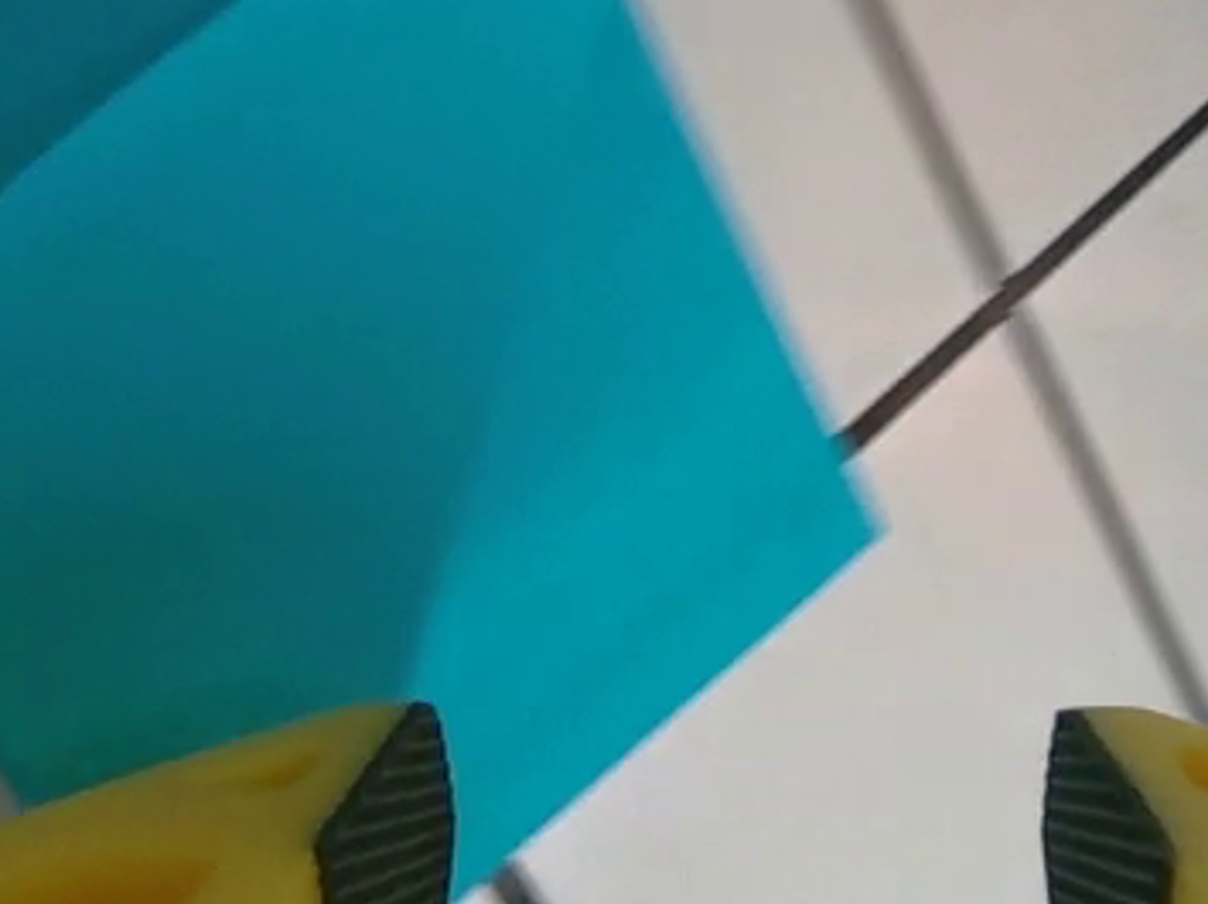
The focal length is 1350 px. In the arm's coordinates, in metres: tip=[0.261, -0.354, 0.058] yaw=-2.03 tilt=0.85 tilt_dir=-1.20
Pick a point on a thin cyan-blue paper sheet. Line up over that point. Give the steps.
Thin cyan-blue paper sheet: pixel (175, 192)
Spot straight below the gripper: (428, 671)
Gap right in the picture: about -0.027 m
Gap up in the picture: about 0.045 m
Picture right, in the arm's axes = (cos(yaw), sin(yaw)) = (cos(-2.03), sin(-2.03)) = (-0.443, -0.896)
Picture up, in the arm's axes = (-sin(yaw), cos(yaw)) = (0.896, -0.443)
Move = gap right * picture right + gap up * picture up = -0.027 * (-0.443, -0.896) + 0.045 * (0.896, -0.443) = (0.052, 0.004) m
Goal = tip + move = (0.261, -0.354) + (0.052, 0.004) = (0.313, -0.350) m
Length of the move = sqrt(0.052^2 + 0.004^2) = 0.052 m
Already lined up (within 0.02 m)? 0.052 >= 0.02, so no
